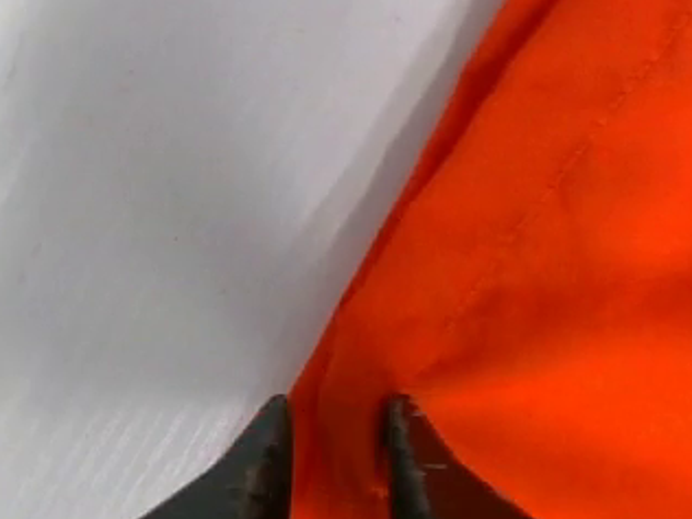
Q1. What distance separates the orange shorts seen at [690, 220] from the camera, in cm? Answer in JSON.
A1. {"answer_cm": 14.8}

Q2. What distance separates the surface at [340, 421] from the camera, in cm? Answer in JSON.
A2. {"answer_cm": 14.7}

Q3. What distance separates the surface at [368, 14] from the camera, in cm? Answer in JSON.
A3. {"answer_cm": 14.1}

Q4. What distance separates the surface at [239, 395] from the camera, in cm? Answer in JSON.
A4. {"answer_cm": 15.3}

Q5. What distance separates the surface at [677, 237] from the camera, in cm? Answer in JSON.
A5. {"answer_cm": 14.8}

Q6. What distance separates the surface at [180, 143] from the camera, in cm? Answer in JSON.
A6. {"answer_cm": 14.0}

